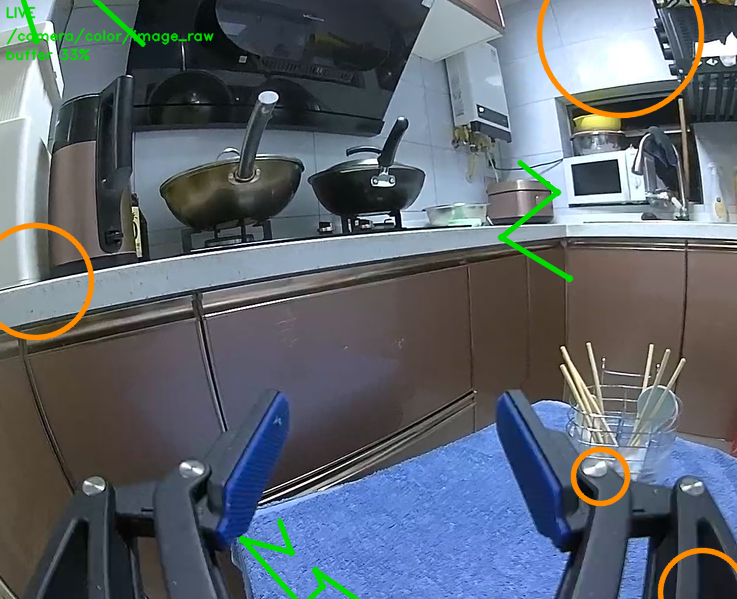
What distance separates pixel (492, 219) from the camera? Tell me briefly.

About 163.1 centimetres from the camera.

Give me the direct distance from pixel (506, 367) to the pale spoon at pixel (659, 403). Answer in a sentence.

My estimate is 62.2 centimetres.

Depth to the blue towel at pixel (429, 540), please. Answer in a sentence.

It's 34.7 centimetres away.

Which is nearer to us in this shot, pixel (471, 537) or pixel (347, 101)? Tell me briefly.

Going with pixel (471, 537).

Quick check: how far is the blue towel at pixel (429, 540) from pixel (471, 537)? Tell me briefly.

Approximately 4.8 centimetres.

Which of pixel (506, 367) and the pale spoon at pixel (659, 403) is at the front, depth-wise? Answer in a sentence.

The closer one is the pale spoon at pixel (659, 403).

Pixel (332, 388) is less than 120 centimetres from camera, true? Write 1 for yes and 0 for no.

1

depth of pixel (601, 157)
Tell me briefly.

Close to 134.6 centimetres.

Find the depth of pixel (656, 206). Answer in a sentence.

It's roughly 116.9 centimetres from the lens.

